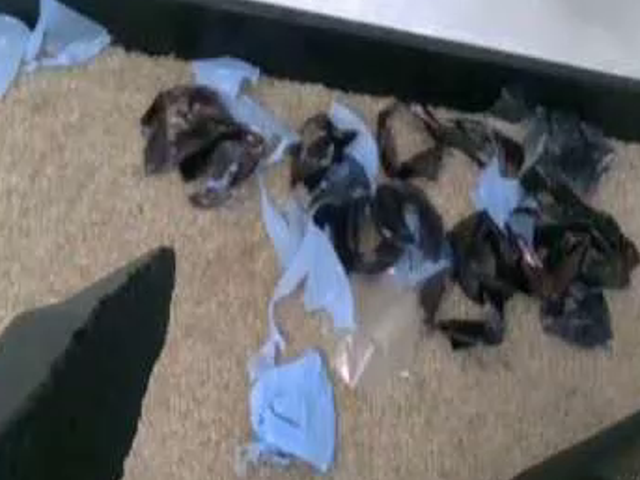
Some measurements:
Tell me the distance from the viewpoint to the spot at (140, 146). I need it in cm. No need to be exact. 45 centimetres
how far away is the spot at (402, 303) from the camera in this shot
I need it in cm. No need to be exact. 42 centimetres
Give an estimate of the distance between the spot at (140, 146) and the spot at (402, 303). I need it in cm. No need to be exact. 21 centimetres
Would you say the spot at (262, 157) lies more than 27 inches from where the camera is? no
